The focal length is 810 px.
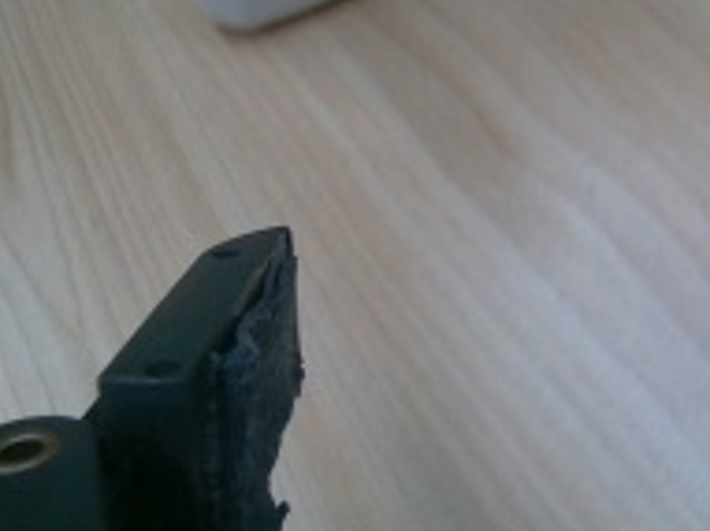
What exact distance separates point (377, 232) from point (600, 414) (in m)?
0.066

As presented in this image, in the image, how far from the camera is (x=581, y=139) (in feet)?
0.661

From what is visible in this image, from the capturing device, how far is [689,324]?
17.7 cm

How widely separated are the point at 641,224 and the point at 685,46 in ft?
0.200

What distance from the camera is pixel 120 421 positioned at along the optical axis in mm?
72

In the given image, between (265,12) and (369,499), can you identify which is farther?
(265,12)

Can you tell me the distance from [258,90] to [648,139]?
102 mm

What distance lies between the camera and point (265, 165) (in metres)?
0.204

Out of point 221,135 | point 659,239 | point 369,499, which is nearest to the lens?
point 369,499

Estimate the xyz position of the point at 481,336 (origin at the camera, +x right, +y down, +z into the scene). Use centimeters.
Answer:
(2.9, 1.6, 17.9)

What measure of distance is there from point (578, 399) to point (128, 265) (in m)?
0.106

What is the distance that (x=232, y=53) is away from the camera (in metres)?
0.221

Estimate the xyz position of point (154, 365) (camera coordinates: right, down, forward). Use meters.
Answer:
(-0.017, 0.009, 0.073)

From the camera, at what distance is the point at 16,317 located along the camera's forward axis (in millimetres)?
189

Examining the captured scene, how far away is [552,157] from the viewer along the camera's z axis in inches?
7.84

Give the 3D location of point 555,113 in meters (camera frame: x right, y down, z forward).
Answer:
(0.053, -0.040, 0.206)

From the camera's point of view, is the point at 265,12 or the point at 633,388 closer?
the point at 633,388

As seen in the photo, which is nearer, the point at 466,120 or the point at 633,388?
the point at 633,388

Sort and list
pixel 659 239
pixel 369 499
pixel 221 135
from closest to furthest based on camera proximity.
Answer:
1. pixel 369 499
2. pixel 659 239
3. pixel 221 135

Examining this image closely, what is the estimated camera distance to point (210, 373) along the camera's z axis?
0.075 metres

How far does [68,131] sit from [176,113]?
2.7 centimetres

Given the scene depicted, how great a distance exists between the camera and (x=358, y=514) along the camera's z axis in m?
0.164

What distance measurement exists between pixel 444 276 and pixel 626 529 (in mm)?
67
